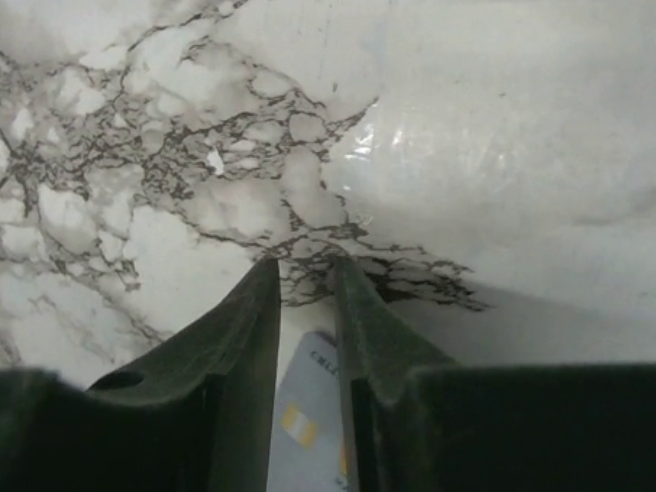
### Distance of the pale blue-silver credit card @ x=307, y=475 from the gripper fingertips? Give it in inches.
Looks like 2.5 inches.

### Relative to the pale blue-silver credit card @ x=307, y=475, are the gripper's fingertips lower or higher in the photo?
The gripper's fingertips are higher in the photo.

